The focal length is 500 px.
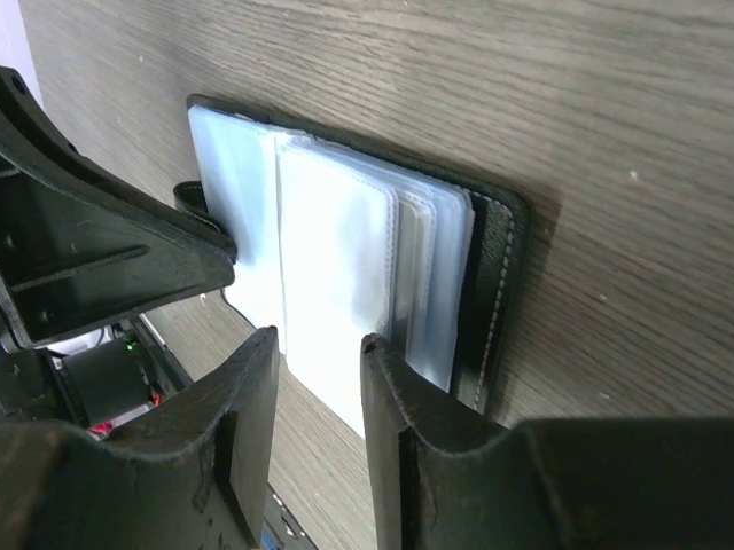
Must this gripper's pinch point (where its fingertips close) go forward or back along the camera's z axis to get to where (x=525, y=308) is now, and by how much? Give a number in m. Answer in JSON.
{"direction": "back", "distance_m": 0.027}

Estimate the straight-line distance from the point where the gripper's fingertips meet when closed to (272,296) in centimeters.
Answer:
5.1

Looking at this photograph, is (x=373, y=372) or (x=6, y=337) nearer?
(x=373, y=372)

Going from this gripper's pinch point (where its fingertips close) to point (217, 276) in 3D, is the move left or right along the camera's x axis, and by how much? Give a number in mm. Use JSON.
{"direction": "left", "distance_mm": 45}

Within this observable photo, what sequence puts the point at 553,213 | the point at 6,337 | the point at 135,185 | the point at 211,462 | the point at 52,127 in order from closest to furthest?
the point at 211,462, the point at 553,213, the point at 6,337, the point at 52,127, the point at 135,185

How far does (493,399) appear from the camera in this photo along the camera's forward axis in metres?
0.136

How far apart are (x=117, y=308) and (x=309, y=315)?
7.7cm

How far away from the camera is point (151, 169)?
28.2 centimetres

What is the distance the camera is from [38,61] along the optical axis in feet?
1.356

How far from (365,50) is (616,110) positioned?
6.7 cm

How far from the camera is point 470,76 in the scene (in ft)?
0.367

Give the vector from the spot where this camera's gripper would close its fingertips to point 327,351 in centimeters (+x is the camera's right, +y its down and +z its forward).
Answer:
(0.1, 0.7, 2.6)

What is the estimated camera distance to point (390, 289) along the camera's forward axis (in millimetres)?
137

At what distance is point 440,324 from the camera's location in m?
0.130

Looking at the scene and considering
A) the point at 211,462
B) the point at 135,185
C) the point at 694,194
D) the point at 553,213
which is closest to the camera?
the point at 211,462

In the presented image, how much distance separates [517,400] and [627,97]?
7.6 centimetres

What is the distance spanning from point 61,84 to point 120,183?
25.9 cm

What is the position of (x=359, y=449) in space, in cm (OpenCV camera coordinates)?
(-0.3, 7.1, 20.2)

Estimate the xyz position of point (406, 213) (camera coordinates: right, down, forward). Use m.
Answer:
(0.010, -0.015, 0.124)

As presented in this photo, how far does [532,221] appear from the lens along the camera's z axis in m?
0.112

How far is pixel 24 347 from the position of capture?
169mm

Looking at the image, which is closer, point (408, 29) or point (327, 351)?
point (408, 29)

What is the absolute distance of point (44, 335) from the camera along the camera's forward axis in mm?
172

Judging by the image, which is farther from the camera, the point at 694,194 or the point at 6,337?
the point at 6,337

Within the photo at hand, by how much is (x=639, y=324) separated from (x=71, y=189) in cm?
17.2

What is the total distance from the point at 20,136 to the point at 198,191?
0.078m

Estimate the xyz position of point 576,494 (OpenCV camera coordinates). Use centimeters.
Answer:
(1.3, 1.4, 3.2)
